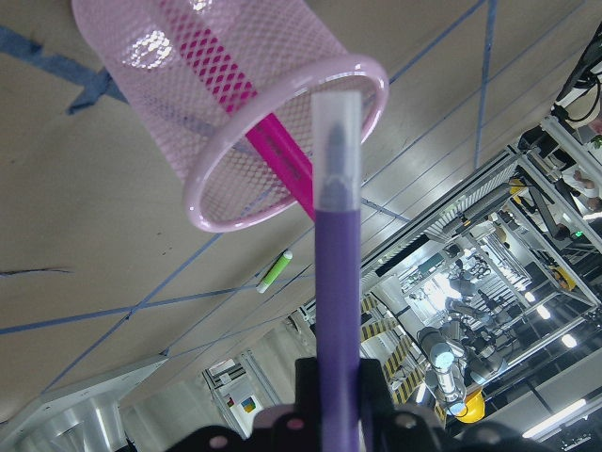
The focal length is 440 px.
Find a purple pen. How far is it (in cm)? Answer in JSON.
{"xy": [335, 110], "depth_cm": 11.9}
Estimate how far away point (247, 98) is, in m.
0.128
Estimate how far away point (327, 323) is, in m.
0.134
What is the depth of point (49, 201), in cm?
25.8
